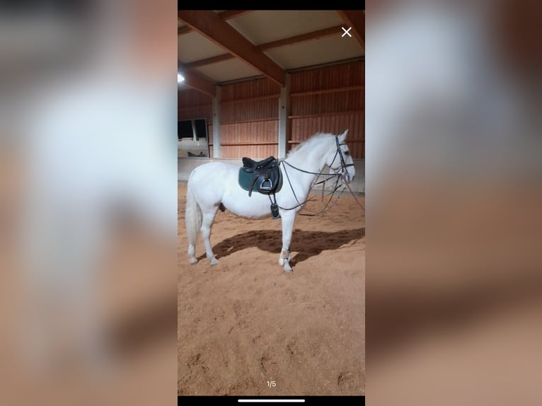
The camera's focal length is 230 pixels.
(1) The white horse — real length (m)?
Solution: 2.40 m.
